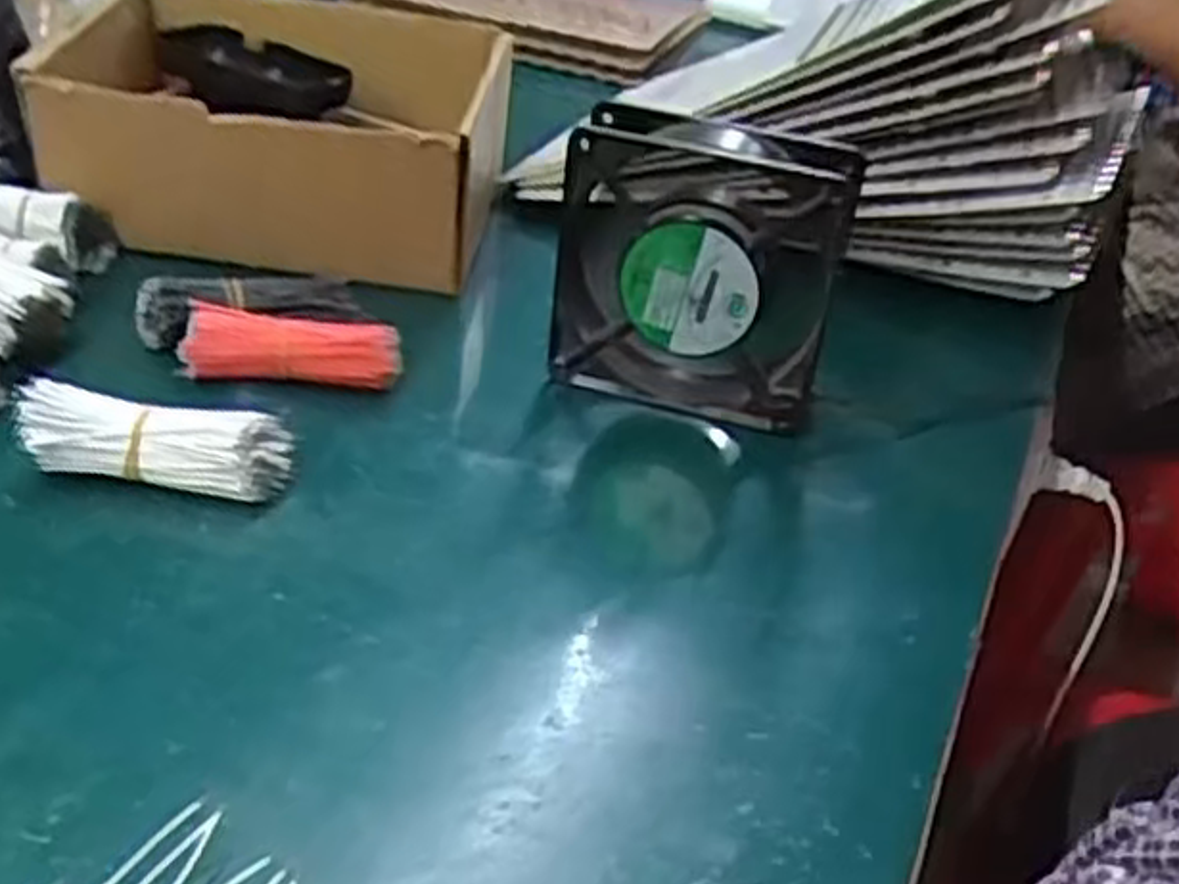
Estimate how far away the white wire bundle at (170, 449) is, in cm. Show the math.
Edges: (14, 421), (292, 464)
Real size ≈ 11.1 cm
Size in pixels = sqrt((292 - 14)^2 + (464 - 421)^2) = 281 px
Focal length ≈ 1240 px
Distance = focal length * real size / size in pixels = 1240 * 11.1 / 281 = 49.0 cm
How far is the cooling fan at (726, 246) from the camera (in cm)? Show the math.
Edges: (558, 239), (831, 294)
Real size ≈ 12.3 cm
Size in pixels = sqrt((831 - 558)^2 + (294 - 239)^2) = 278 px
Distance = focal length * real size / size in pixels = 1240 * 12.3 / 278 = 54.9 cm
